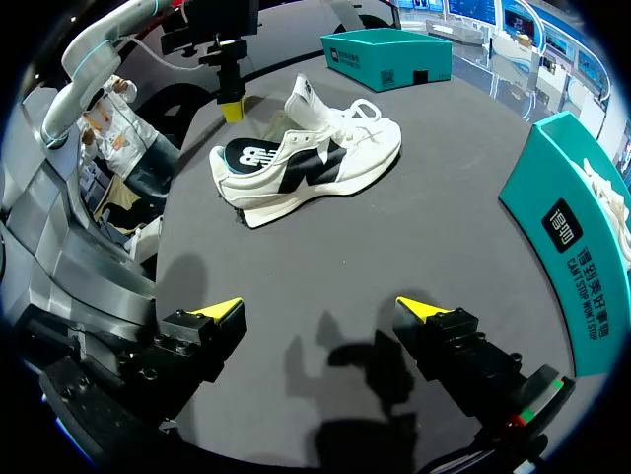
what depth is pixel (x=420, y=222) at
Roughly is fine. 25 centimeters
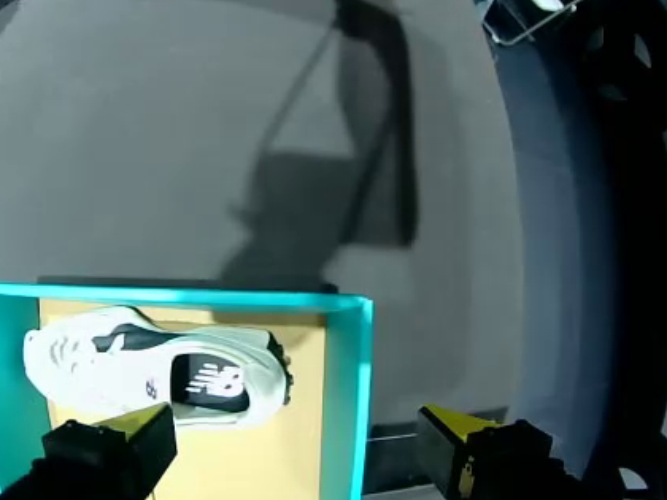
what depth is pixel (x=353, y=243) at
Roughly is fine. 38 centimeters
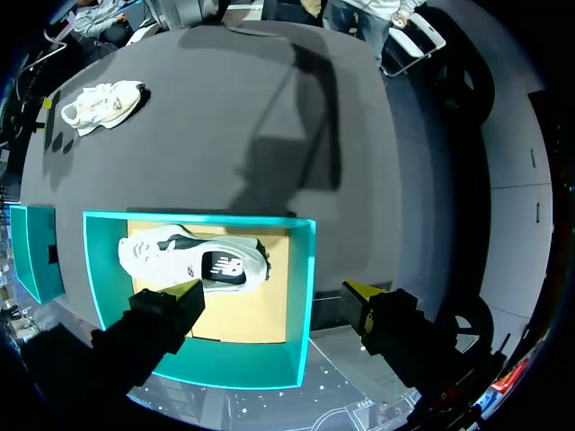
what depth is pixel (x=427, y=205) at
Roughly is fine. 126 centimeters
